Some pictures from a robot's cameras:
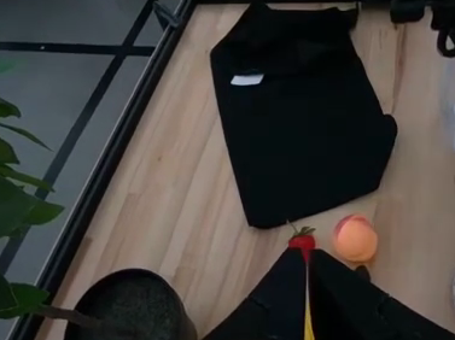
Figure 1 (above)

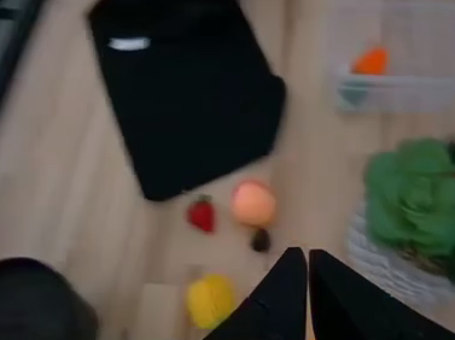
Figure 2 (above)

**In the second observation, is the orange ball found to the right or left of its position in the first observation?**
left

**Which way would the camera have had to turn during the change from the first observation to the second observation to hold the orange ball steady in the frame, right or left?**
left

